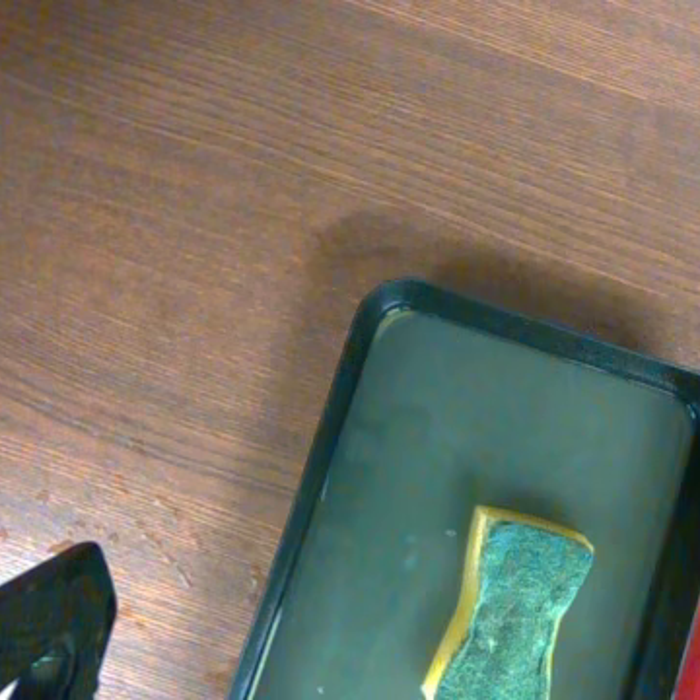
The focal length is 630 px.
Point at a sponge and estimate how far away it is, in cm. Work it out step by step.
Location: (527, 555)
Edges: (460, 601), (556, 630)
Apparent size = √((556 - 460)² + (630 - 601)²) = 100 px
Physical size ≈ 4.7 cm
Distance from the camera = focal length · physical size / apparent size = 630 · 4.7 / 100 = 29.6 cm
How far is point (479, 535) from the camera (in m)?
0.301
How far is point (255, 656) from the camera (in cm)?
29.7
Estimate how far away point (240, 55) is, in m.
0.349
